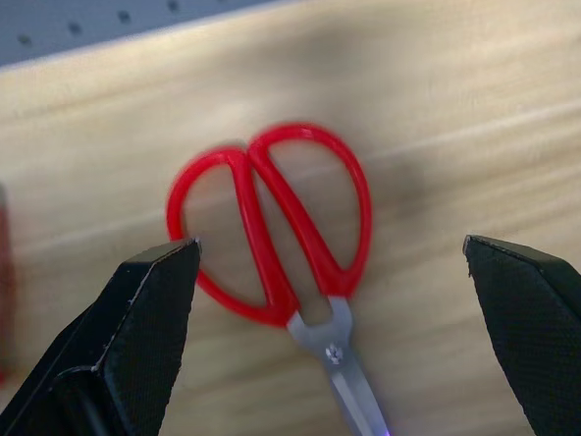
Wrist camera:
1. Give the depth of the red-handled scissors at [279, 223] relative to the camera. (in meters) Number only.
0.163
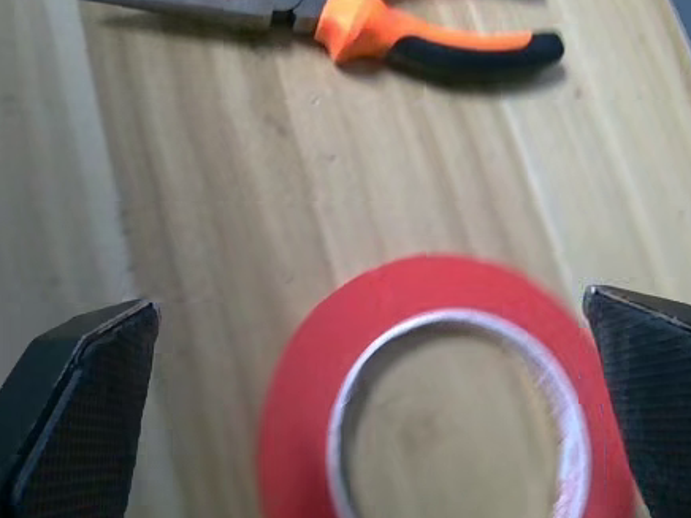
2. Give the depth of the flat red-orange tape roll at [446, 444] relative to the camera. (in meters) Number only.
0.180
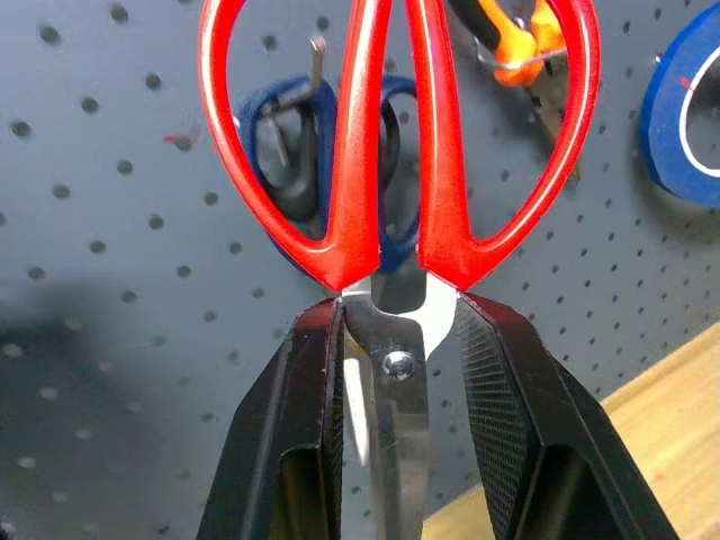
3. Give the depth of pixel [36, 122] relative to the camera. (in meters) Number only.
0.153
